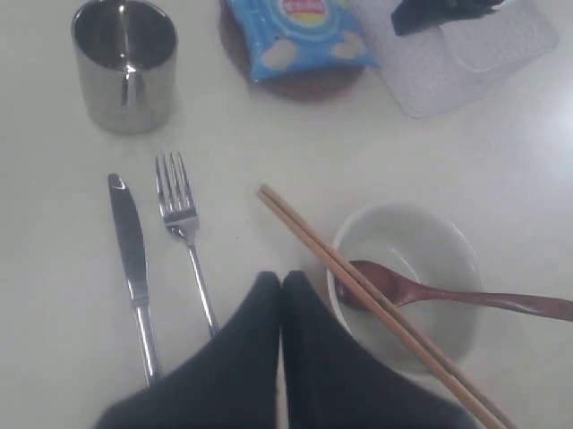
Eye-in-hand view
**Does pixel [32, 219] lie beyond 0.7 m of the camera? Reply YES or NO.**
NO

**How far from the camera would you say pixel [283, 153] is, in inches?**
about 15.6 in

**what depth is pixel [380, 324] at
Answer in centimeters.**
about 34.5 cm

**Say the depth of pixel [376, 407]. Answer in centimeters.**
about 5.4 cm

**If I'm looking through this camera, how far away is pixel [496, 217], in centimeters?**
about 44.4 cm

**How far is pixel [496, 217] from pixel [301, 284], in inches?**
about 15.6 in

